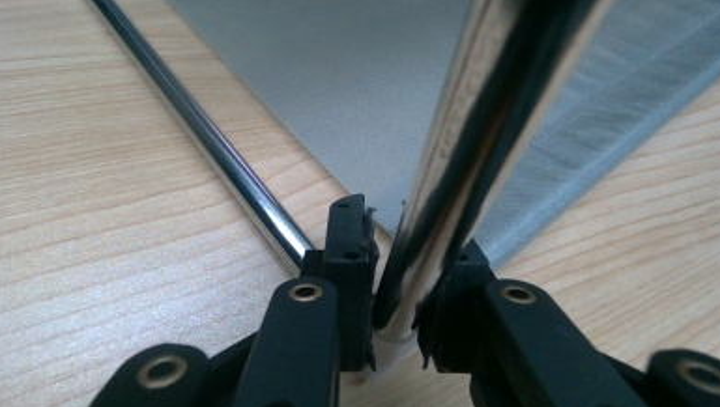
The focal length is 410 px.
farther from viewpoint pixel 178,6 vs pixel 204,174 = pixel 178,6
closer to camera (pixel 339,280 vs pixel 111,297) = pixel 339,280
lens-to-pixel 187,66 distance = 16.8 cm
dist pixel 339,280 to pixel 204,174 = 8.0 cm
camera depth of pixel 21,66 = 15.6 cm
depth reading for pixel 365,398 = 10.1 cm
